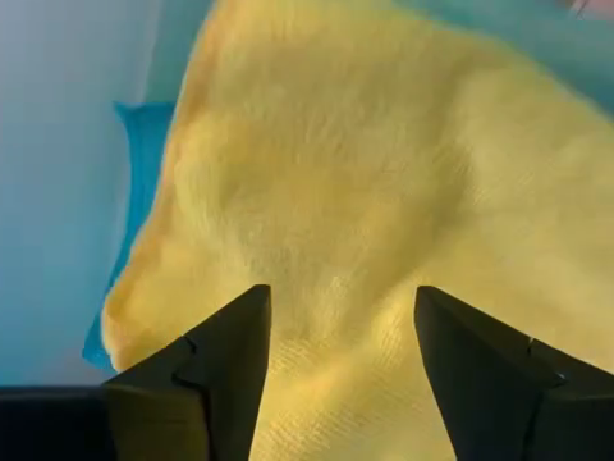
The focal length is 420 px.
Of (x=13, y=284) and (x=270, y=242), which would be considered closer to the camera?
(x=270, y=242)

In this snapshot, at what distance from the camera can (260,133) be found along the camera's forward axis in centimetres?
13.7

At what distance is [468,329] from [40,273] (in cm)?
19.6

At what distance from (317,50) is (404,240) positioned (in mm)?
66

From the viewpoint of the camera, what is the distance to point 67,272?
0.633ft

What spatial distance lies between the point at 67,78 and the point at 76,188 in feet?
0.15

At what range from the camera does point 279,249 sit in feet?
0.46

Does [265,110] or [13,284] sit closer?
[265,110]

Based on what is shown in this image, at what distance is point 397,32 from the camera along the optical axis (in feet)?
0.41

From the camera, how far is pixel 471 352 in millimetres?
76

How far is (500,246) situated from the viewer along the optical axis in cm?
13.2

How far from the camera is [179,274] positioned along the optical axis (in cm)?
15.4

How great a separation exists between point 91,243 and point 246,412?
13.8 cm

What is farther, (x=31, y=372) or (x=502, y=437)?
(x=31, y=372)

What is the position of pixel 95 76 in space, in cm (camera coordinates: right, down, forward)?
(-8.1, -5.9, 15.9)

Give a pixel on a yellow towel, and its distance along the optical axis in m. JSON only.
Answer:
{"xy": [438, 181], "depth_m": 0.132}

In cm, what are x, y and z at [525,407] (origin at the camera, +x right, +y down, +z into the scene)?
(3.3, 2.7, 6.1)

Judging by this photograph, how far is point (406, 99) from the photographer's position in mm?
128
